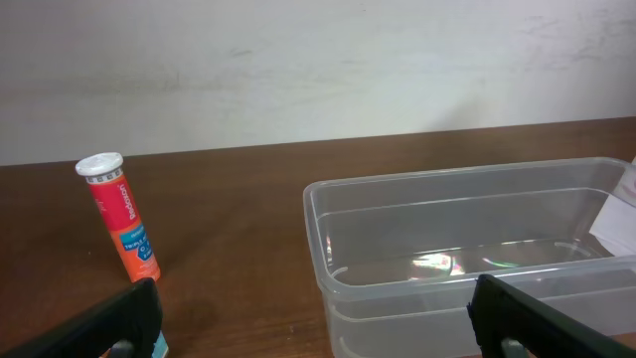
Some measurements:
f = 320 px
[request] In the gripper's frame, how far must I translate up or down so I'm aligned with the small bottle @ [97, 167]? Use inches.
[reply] Down 1.2 in.
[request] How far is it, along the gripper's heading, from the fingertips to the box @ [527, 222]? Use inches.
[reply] 9.3 in.
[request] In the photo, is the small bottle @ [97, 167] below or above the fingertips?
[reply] Above.
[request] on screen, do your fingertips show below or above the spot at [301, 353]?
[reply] Above.
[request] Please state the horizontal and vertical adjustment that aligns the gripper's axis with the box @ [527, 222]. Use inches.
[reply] Right 9.3 in; down 5.2 in.
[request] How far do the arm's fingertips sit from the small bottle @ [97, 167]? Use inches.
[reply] 9.5 in.
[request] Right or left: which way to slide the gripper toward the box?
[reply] Right.
